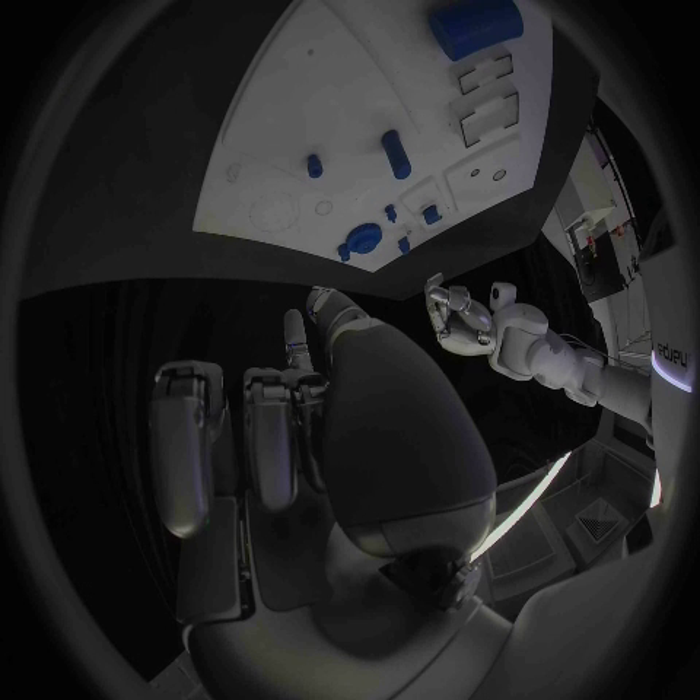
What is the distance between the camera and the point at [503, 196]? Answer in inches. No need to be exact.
10 inches
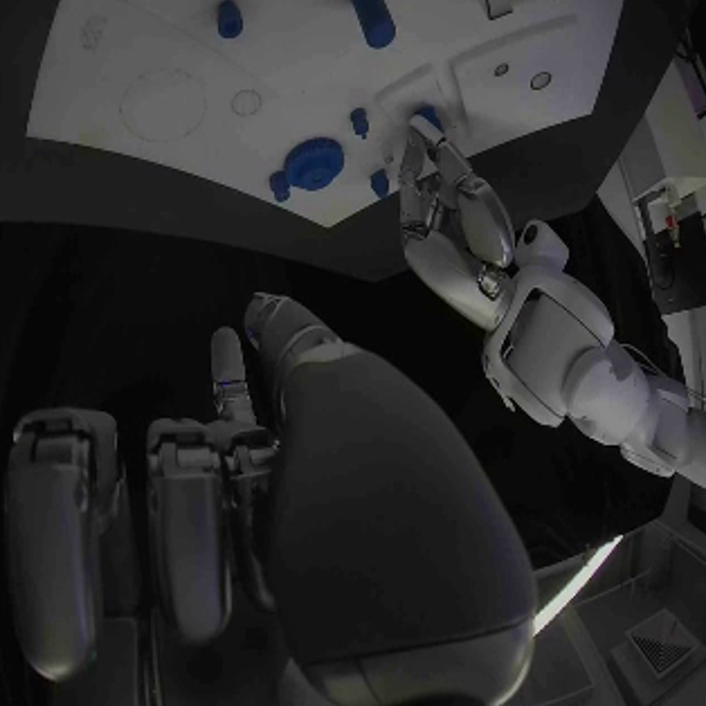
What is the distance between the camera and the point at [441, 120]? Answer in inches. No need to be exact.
11 inches
